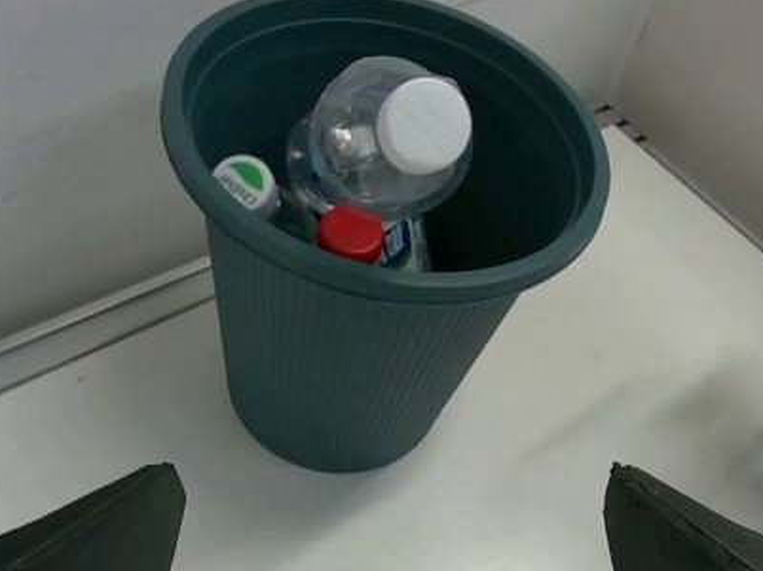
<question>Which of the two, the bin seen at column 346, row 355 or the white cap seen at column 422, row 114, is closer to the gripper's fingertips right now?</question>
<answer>white cap</answer>
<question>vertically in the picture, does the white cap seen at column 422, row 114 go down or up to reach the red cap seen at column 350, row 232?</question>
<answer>down</answer>
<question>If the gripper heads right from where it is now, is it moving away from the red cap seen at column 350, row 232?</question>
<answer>Yep</answer>
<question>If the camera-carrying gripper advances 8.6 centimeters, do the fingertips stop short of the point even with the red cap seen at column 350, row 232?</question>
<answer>Yep</answer>
